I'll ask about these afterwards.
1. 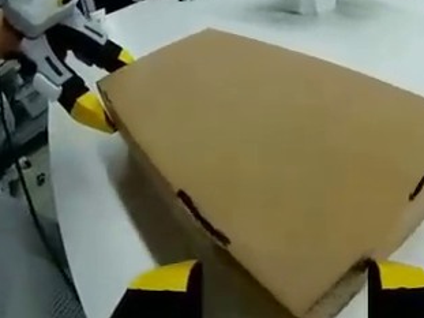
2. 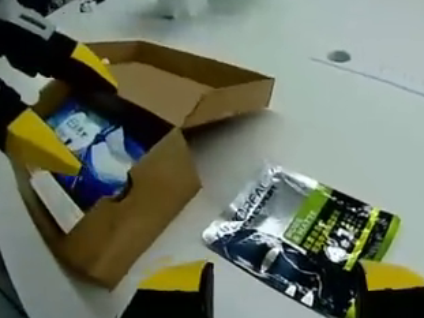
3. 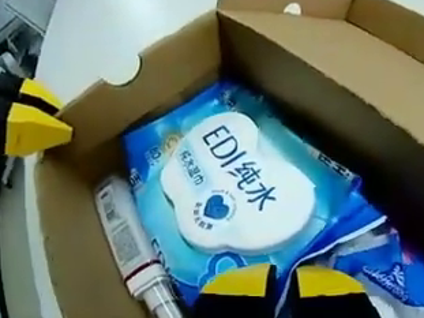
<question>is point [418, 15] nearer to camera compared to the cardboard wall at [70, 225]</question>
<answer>No.</answer>
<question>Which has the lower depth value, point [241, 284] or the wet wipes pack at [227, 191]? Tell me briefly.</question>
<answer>point [241, 284]</answer>
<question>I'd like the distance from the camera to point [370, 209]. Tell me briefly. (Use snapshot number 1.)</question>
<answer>Approximately 0.102m.</answer>
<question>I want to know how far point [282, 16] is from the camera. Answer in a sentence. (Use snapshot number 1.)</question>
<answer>It's about 0.625m away.</answer>
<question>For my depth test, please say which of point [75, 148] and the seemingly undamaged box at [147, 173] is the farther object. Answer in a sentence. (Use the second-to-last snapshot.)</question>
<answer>I think point [75, 148].</answer>
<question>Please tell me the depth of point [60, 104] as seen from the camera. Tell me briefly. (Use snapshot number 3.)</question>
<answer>Maybe 0.184m.</answer>
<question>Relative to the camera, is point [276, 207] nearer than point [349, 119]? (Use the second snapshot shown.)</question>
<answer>Yes.</answer>
